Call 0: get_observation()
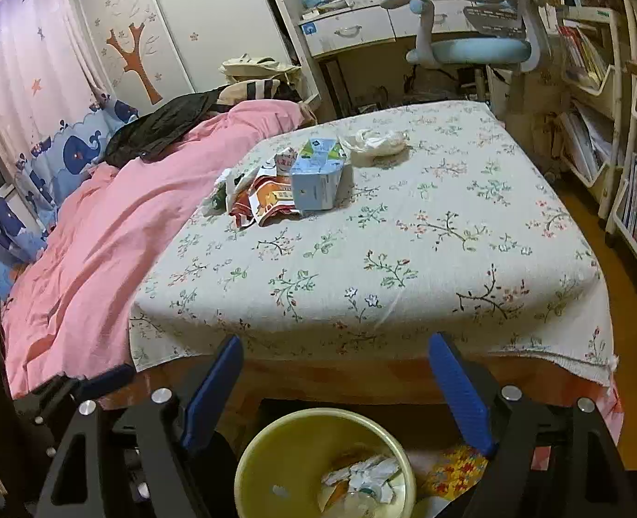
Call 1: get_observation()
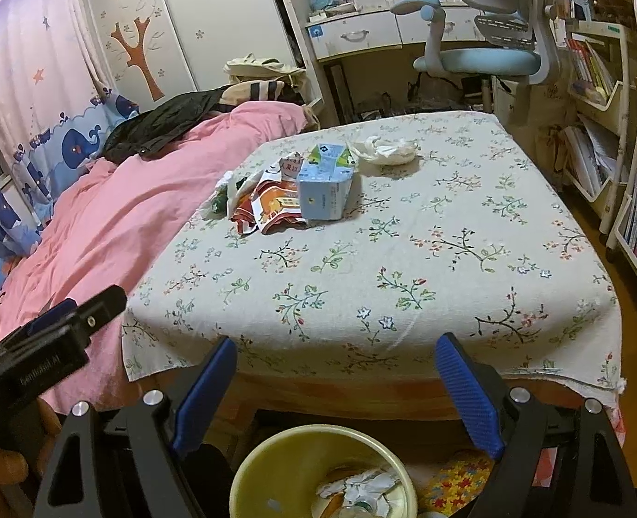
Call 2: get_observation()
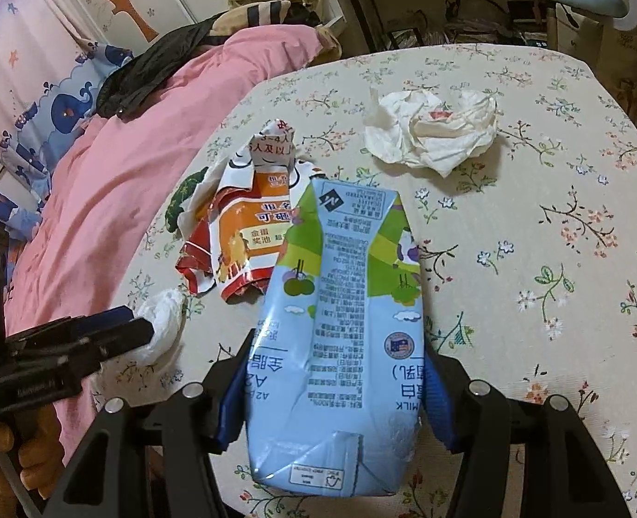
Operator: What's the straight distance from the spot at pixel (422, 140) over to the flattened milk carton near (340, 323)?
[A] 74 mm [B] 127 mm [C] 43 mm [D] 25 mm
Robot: [B]
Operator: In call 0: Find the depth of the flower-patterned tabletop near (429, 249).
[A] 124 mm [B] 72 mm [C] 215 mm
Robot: [C]
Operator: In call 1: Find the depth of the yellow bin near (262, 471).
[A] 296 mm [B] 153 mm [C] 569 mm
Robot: [A]
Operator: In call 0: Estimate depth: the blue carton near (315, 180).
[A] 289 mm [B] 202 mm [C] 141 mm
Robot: [A]
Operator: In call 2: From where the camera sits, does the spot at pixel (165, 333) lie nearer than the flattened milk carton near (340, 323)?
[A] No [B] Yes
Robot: [A]
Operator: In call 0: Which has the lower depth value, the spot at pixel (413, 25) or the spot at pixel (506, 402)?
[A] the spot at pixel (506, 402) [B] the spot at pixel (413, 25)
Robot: [A]
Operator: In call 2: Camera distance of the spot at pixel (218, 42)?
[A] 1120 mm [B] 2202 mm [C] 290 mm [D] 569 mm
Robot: [D]
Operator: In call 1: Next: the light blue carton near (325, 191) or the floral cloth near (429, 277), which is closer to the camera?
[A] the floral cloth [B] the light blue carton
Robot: [A]
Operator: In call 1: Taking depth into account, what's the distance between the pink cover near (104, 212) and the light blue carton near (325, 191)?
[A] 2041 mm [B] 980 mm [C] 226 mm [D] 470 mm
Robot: [D]
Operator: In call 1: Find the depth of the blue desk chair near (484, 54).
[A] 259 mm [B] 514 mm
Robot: [B]
